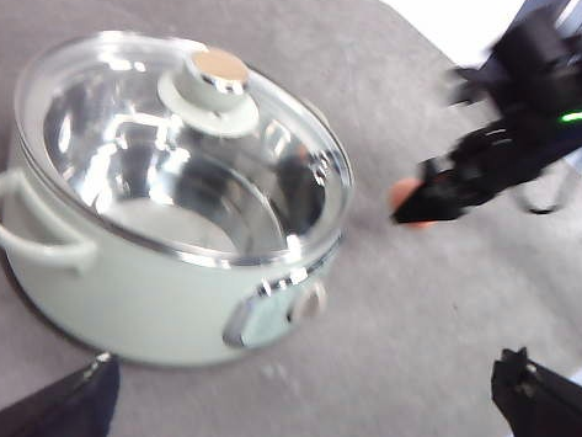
The direct distance between the lid seen at column 190, row 171 and the pot seen at column 172, row 195 works out to three centimetres.
In reality, the pot is twenty-two centimetres wide.
The camera's distance to the pot comes out to fifty-two centimetres.
